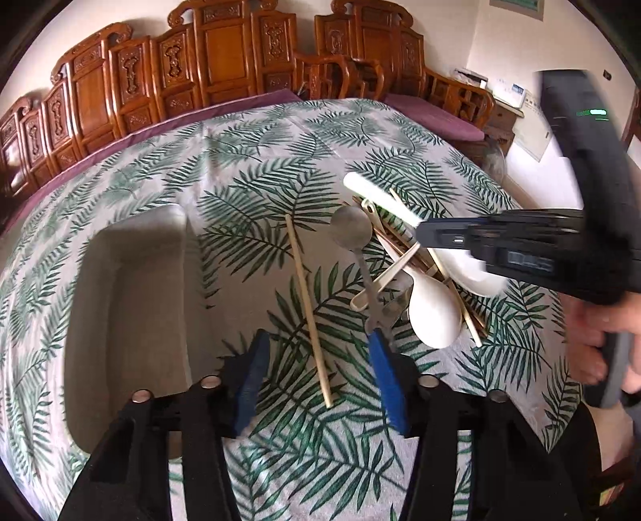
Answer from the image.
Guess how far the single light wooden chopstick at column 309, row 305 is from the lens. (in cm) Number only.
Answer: 20.2
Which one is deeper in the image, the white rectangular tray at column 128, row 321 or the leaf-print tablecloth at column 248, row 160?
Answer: leaf-print tablecloth
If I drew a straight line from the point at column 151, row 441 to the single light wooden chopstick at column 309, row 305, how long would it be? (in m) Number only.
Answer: 0.162
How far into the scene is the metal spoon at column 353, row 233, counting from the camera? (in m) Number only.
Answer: 0.251
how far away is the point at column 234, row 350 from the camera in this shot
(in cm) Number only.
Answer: 17.6
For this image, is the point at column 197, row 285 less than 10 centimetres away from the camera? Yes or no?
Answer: no
